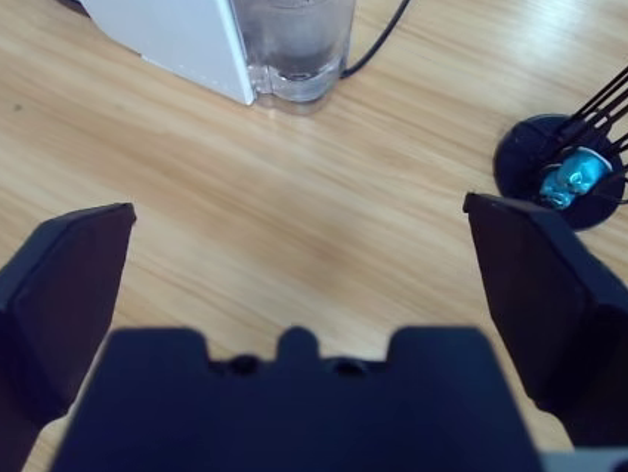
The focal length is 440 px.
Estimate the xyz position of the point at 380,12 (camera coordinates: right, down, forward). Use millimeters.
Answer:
(67, -226, 442)

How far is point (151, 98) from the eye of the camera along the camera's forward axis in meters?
0.422

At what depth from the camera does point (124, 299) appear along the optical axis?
0.377 metres

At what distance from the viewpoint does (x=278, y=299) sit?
0.377 metres

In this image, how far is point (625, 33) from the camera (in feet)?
1.425

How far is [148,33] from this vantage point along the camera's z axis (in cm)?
37.8

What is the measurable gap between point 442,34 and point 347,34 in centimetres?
12.3

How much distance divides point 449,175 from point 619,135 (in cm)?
16.3

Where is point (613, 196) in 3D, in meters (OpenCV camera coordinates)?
(0.259, -0.035, 0.385)

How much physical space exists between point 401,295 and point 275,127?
193mm

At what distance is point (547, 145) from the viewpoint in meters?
0.394

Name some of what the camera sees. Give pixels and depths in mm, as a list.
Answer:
- black round stand (520, 160): 396 mm

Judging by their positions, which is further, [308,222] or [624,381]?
[308,222]

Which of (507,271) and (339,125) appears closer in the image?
(507,271)

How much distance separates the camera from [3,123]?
416mm

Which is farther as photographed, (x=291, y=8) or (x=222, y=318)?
(x=222, y=318)

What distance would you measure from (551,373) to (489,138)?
1.205 ft

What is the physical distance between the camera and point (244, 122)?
416 mm
